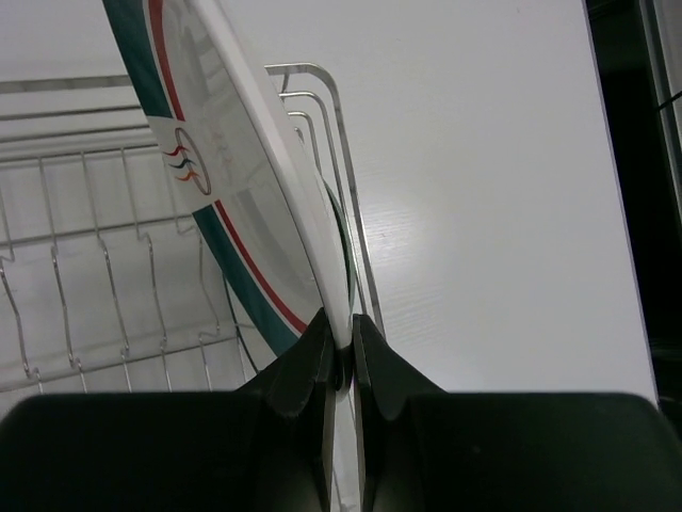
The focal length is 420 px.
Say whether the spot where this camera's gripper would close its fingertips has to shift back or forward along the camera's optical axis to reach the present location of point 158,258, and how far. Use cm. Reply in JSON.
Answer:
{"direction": "forward", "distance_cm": 21.5}

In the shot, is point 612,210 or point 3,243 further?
point 612,210

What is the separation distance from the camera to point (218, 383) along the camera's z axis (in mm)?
375

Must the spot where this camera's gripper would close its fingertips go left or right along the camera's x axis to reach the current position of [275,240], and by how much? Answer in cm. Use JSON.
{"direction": "left", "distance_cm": 2.5}

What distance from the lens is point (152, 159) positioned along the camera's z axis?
0.365 m

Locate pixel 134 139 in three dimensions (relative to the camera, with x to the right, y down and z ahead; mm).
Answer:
(-186, -106, 361)

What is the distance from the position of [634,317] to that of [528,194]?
0.210 meters

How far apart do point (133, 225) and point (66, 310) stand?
0.088 m

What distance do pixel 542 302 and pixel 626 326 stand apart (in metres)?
0.126

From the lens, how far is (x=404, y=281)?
42.6 centimetres

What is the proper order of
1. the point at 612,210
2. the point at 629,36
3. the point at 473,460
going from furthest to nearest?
the point at 629,36, the point at 612,210, the point at 473,460

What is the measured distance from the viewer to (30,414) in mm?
33

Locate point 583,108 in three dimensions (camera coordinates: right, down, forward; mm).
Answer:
(281, -183, 496)

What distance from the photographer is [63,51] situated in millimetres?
348

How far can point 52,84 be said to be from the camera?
34.6cm

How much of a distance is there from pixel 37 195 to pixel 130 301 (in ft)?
0.370

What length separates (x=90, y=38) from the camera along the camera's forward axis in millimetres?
354

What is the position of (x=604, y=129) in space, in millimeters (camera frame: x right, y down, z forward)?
(311, -160, 504)

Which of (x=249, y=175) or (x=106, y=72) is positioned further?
(x=106, y=72)

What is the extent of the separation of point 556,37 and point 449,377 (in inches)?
16.24

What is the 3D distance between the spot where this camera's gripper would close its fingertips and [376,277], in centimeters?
27.1

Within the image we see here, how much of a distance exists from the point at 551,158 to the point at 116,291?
1.551ft

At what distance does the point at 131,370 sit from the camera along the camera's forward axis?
0.356 meters

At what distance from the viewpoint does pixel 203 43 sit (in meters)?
0.109

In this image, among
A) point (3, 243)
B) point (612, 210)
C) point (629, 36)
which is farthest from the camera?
point (629, 36)

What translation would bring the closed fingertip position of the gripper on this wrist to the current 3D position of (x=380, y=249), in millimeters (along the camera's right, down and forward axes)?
(35, -34, 272)

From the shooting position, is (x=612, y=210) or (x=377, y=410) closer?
(x=377, y=410)
